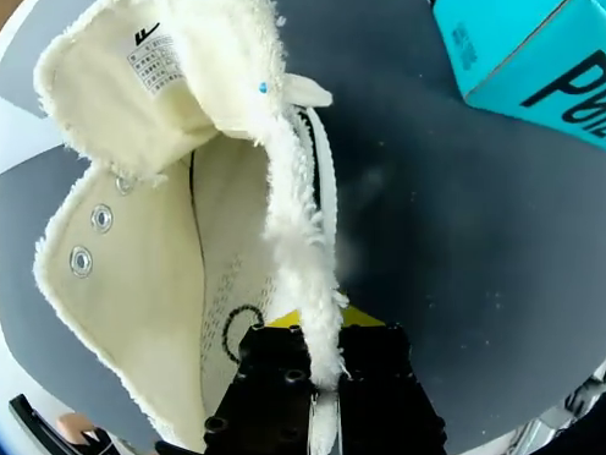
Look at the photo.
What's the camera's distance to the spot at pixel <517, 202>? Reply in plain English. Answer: It's about 16.8 centimeters away.
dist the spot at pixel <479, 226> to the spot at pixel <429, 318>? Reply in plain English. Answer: They're about 8.2 centimeters apart.
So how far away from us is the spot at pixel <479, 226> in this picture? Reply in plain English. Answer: That's 16.9 centimeters.
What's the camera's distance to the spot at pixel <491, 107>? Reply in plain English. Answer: Around 16.2 centimeters.
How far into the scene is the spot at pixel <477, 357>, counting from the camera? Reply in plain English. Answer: 16.5 centimeters.
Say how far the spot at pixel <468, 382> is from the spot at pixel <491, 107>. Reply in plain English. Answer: Close to 24.7 centimeters.
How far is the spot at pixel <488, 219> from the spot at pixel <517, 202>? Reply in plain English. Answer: Looks like 4.1 centimeters.
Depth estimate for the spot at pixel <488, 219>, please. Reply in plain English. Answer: About 16.9 centimeters.
